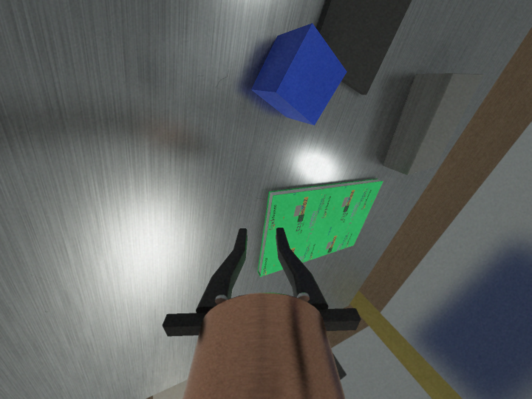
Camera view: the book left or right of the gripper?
Right
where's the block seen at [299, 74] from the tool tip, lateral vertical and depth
Right: 3 centimetres; up: 11 centimetres; forward: 7 centimetres
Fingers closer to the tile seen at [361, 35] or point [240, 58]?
Point [240, 58]
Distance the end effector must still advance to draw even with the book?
Around 15 centimetres
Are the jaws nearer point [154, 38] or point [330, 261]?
Point [154, 38]
